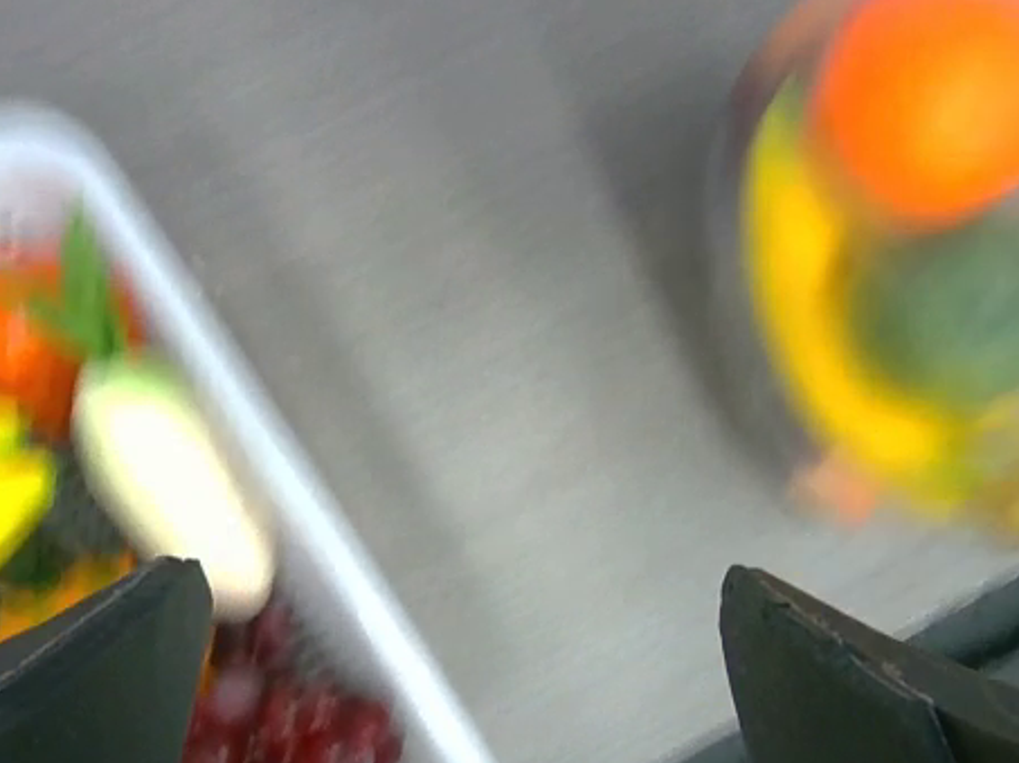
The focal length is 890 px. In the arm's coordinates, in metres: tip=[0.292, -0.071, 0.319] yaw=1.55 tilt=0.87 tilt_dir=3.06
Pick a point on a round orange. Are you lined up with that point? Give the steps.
Round orange: pixel (945, 75)
Where the gripper would land, going straight down: (419, 500)
Offset right in the image ~ 0.153 m
Offset up in the image ~ 0.137 m
Image right, in the arm's axes = (cos(yaw), sin(yaw)) = (cos(1.55), sin(1.55)) = (0.021, 1.000)
Image up, in the arm's axes = (-sin(yaw), cos(yaw)) = (-1.000, 0.021)
Move = offset right * image right + offset up * image up = 0.153 * (0.021, 1.000) + 0.137 * (-1.000, 0.021) = (-0.134, 0.156) m
Goal = tip + move = (0.292, -0.071) + (-0.134, 0.156) = (0.158, 0.085) m
Distance to move = sqrt((-0.134)**2 + 0.156**2) = 0.206 m
Lined up (within 0.02 m)? 0.206 >= 0.02, so no
